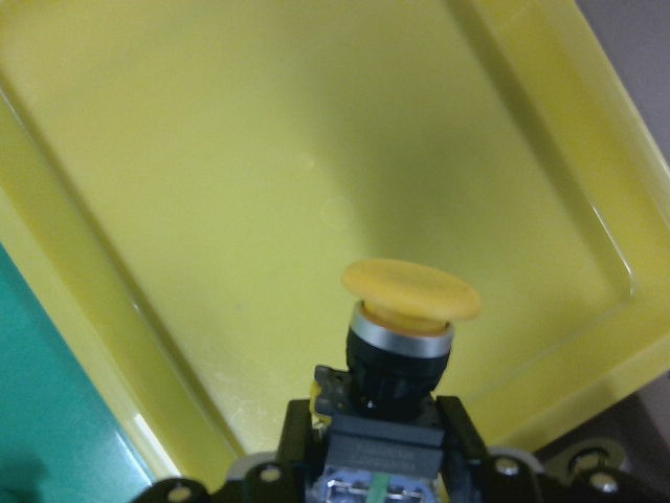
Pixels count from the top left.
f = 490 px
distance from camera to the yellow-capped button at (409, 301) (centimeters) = 13.1
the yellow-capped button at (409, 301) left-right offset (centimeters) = right by 0.8
